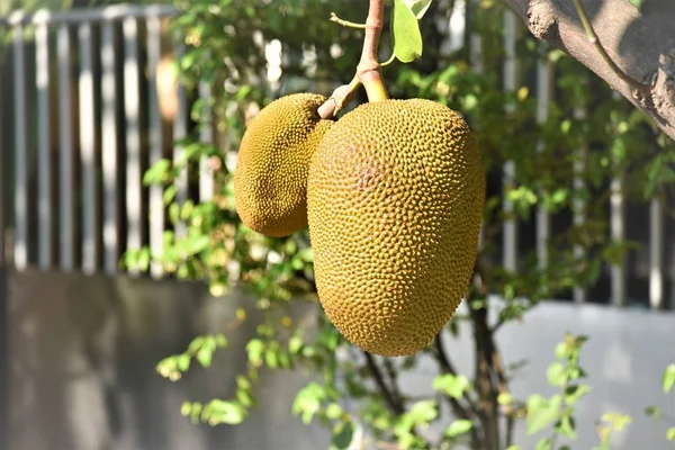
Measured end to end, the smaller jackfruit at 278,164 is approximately 0.22 m.
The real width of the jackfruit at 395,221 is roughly 0.23 m.
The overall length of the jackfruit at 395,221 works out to 0.35 m.
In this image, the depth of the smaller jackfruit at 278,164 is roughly 2.36 m.
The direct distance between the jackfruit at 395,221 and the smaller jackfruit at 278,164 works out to 0.31 m.
